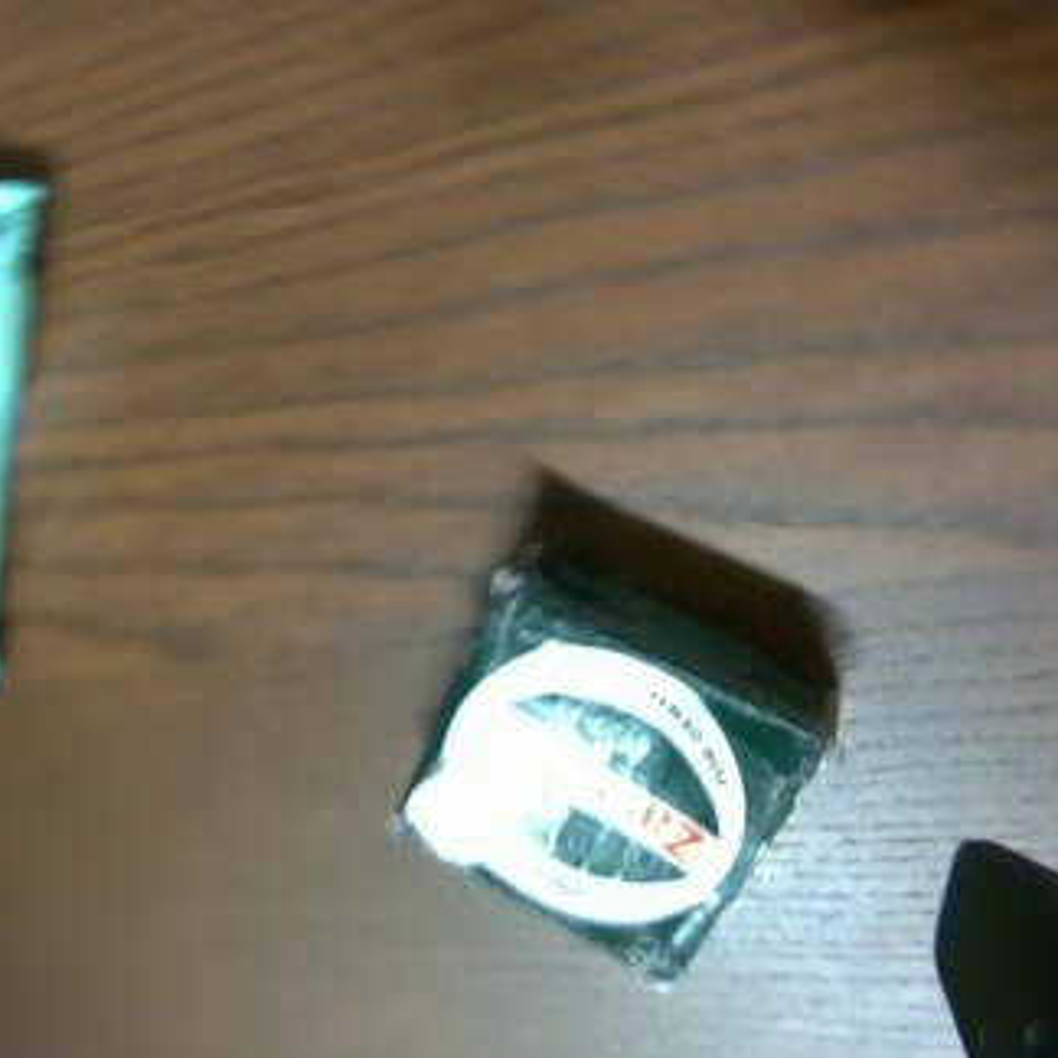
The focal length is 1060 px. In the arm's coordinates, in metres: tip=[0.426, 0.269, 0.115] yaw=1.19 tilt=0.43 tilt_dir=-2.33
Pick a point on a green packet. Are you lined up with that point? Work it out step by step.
Green packet: pixel (628, 746)
Where the gripper would land: (605, 639)
Error right in the picture ≈ 0.006 m
Error up in the picture ≈ -0.019 m
Picture right, in the arm's axes = (cos(yaw), sin(yaw)) = (cos(1.19), sin(1.19)) = (0.372, 0.928)
Picture up, in the arm's axes = (-sin(yaw), cos(yaw)) = (-0.928, 0.372)
Move = error right × picture right + error up × picture up = 0.006 × (0.372, 0.928) + (-0.019) × (-0.928, 0.372) = (0.020, -0.001) m
New position = tip + move = (0.426, 0.269) + (0.020, -0.001) = (0.446, 0.268) m
Distance to move = √(0.020² + (-0.001)²) = 0.02002 m
Lined up (within 0.02 m)? 0.02002 ≥ 0.02, so no
